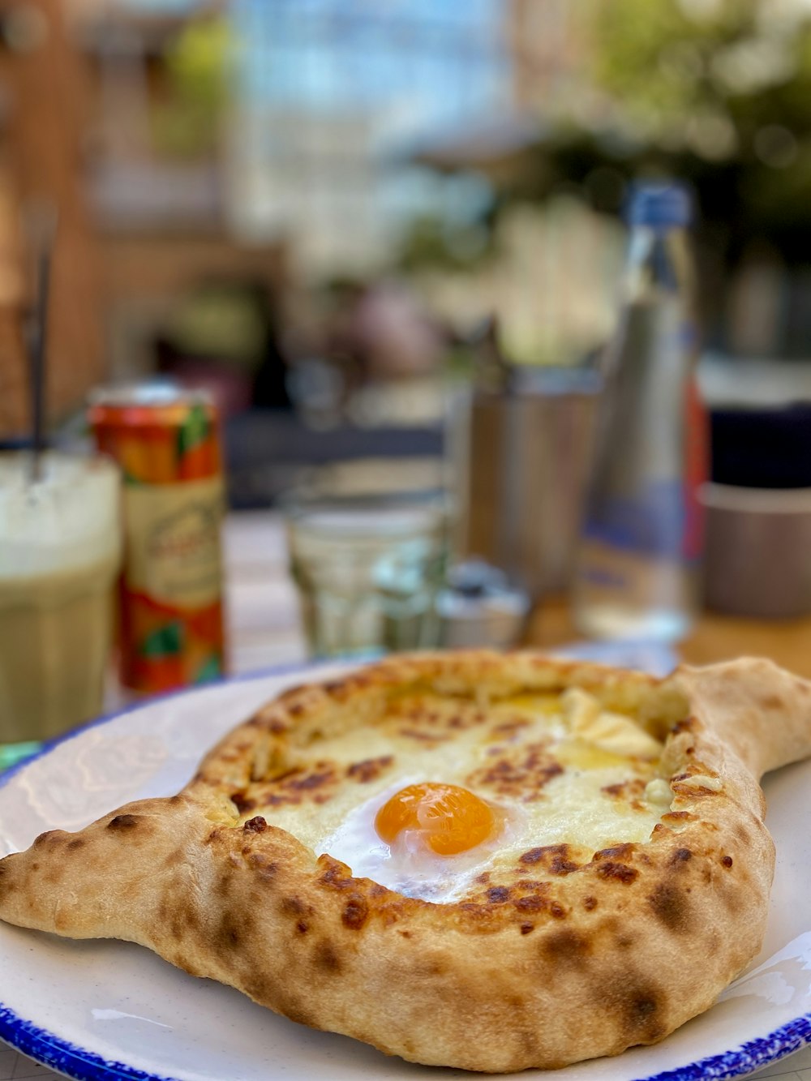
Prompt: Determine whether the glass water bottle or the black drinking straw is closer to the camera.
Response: the black drinking straw

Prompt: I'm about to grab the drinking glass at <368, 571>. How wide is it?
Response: about 7.3 cm

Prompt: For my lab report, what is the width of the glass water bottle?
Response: about 5.1 cm

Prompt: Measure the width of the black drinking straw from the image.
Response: about 0.6 cm

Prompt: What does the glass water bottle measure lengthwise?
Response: about 21.6 cm

